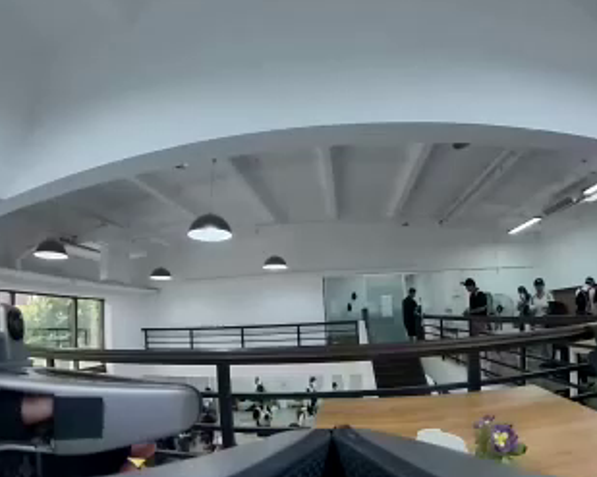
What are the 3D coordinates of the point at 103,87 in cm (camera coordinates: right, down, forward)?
(-143.4, -114.0, 190.1)

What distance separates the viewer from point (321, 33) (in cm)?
166.4

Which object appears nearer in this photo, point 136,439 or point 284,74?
point 136,439

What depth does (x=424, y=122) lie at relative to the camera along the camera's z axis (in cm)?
143.3

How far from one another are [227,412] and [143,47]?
2.446 metres

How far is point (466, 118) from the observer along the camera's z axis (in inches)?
55.90

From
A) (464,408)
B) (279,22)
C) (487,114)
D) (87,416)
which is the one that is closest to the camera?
(87,416)

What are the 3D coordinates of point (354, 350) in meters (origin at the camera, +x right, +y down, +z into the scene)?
(0.243, 0.490, 1.198)

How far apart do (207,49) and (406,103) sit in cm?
130.7

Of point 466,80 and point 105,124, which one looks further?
point 105,124

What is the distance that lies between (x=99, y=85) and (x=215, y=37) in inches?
37.24

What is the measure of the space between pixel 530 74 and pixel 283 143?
1.694 m

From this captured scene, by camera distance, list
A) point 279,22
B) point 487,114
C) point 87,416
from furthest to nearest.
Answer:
point 279,22
point 487,114
point 87,416

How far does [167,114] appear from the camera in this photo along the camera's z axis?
1700 millimetres

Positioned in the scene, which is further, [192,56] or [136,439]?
[192,56]

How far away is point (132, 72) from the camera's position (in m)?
1.865

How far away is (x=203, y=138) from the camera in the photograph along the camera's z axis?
159.2cm

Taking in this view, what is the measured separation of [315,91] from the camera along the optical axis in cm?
156.3

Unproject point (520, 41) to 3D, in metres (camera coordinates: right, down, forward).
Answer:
(1.531, -1.498, 1.602)

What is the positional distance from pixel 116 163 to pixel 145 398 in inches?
78.54

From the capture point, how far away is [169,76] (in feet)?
5.872

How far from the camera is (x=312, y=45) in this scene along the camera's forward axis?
65.07 inches

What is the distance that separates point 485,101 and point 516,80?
37.5cm
